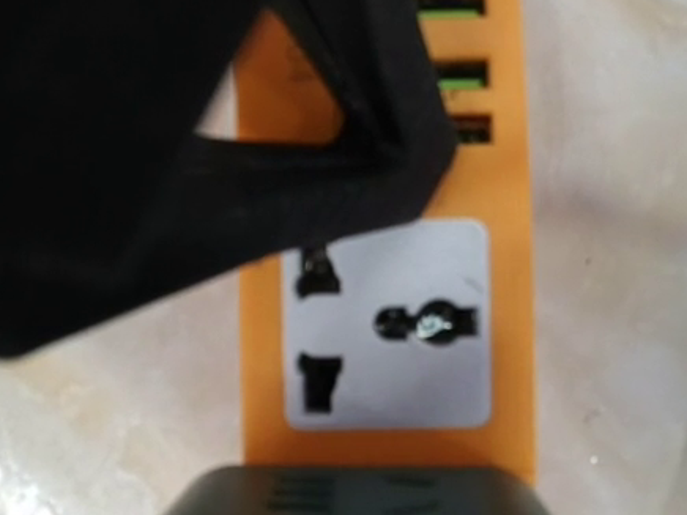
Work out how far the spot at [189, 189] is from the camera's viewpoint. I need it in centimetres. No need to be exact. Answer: 9 cm
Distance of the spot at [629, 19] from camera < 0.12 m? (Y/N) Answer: N
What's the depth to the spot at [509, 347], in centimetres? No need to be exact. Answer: 13 cm
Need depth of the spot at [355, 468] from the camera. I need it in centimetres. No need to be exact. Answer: 12 cm
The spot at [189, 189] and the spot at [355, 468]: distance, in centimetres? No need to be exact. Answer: 6 cm
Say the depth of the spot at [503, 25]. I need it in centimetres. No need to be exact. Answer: 13 cm
